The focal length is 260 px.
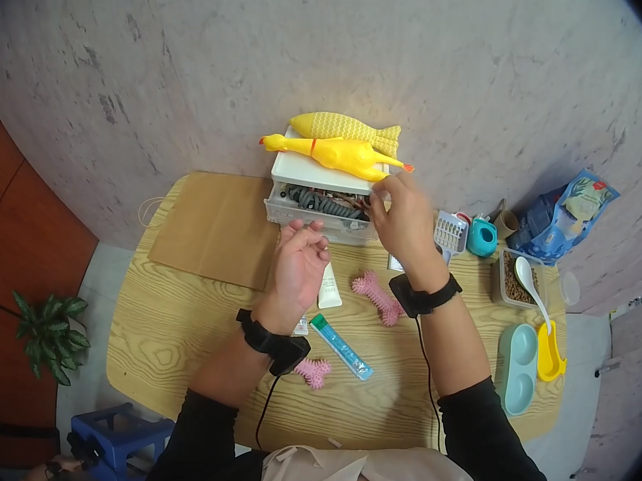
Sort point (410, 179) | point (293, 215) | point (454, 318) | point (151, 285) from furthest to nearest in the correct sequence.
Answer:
1. point (151, 285)
2. point (293, 215)
3. point (410, 179)
4. point (454, 318)

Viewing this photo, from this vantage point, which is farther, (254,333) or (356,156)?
(356,156)

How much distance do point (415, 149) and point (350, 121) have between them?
0.519 feet

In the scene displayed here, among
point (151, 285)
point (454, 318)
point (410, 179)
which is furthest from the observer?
point (151, 285)

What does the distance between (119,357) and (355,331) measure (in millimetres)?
525

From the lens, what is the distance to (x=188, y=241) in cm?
50.8

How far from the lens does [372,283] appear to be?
48.2 centimetres

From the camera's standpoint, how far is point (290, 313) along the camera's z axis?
1.109 feet

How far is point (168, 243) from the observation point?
498 millimetres

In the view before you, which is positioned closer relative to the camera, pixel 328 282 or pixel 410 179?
pixel 410 179

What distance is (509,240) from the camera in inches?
22.08

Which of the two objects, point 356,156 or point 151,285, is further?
point 151,285

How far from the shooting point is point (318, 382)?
0.397 meters

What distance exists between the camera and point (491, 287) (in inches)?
19.54

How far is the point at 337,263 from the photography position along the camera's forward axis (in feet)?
1.732

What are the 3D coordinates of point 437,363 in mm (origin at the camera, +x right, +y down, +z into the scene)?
(170, 178, 314)

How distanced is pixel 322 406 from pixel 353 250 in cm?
32.8

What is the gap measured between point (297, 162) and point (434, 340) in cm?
35.1

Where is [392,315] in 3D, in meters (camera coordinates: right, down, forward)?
(0.135, 0.141, 0.457)

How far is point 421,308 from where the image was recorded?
0.334m

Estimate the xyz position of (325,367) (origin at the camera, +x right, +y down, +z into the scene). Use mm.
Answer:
(9, 222, 412)

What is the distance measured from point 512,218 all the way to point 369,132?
0.454 m

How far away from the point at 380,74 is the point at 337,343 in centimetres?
47.6
